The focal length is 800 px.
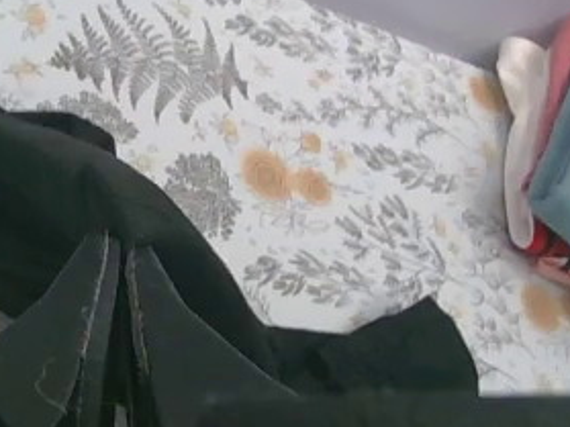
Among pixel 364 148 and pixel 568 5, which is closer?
pixel 364 148

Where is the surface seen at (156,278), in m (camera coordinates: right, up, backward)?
(-0.019, -0.010, -0.118)

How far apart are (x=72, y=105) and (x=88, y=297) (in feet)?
1.35

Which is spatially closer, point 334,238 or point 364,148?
point 334,238

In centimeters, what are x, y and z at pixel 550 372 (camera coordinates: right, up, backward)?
(19.6, -11.9, -66.4)

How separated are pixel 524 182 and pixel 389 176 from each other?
0.415 feet

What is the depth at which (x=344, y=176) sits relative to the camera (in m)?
0.62

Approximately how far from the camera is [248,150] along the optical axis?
1.870 ft

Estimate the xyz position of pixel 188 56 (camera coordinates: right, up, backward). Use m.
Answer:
(-0.069, 0.114, -0.573)

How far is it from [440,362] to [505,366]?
10.3cm

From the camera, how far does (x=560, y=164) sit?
2.175 ft

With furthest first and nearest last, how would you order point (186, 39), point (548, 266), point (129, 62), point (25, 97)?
point (548, 266), point (186, 39), point (129, 62), point (25, 97)

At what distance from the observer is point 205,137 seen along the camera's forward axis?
55.1 centimetres

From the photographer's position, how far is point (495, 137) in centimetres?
75.1

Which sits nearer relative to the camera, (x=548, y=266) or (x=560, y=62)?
(x=548, y=266)

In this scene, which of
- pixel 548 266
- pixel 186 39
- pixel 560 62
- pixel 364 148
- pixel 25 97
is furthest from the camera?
pixel 560 62

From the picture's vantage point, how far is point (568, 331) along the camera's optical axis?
2.292 ft

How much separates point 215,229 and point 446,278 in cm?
20.2

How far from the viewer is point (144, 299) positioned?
4.27 inches

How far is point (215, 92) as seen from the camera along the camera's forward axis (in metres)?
0.57

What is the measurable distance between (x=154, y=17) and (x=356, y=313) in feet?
0.82

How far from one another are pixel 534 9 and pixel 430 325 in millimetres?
341

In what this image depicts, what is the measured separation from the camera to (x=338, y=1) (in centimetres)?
70.0
